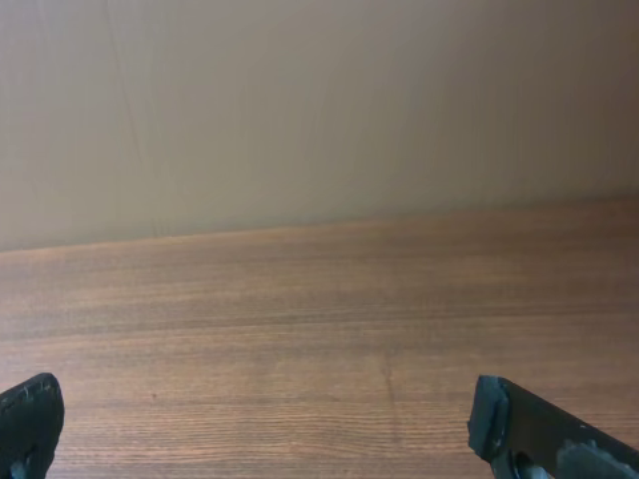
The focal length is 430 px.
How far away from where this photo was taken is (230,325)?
1.384 ft

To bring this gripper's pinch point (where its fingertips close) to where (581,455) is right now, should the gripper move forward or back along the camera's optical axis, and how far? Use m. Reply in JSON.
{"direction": "back", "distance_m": 0.024}

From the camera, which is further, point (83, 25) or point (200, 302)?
point (83, 25)

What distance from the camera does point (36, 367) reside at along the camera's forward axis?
378 millimetres

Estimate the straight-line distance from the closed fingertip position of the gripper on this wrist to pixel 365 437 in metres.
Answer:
0.235

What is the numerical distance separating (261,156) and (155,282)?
225mm

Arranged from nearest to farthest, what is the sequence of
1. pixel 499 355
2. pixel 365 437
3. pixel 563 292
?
pixel 365 437 → pixel 499 355 → pixel 563 292

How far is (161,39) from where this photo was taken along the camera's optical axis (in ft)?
1.716

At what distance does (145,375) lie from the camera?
363 millimetres

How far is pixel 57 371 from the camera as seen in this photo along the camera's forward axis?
14.61 inches

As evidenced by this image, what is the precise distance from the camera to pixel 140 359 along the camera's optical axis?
38.3 centimetres

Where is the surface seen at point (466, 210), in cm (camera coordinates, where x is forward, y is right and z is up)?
(62.9, 20.4, 4.0)

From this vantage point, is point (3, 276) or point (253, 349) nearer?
point (253, 349)

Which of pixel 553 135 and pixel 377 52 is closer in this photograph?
pixel 377 52

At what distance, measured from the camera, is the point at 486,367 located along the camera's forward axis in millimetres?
356

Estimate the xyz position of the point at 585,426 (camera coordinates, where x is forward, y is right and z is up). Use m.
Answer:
(0.075, 0.043, -0.031)

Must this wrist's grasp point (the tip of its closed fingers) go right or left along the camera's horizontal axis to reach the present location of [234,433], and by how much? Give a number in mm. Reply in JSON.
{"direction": "left", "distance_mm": 51}

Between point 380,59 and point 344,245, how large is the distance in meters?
0.240

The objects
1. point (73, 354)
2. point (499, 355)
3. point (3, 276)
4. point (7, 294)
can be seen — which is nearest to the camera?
point (499, 355)

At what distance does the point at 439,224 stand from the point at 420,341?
24.7 cm

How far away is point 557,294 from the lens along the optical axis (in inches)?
17.34

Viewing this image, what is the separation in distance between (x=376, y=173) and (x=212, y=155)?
0.759 ft

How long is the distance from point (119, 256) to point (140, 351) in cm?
23.1

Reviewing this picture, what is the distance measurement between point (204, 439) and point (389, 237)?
0.351 metres

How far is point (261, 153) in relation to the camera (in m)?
0.597

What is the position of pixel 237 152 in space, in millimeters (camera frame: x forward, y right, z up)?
(594, -115, 122)

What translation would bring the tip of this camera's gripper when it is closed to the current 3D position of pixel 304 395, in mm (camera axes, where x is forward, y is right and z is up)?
(243, -2, -87)
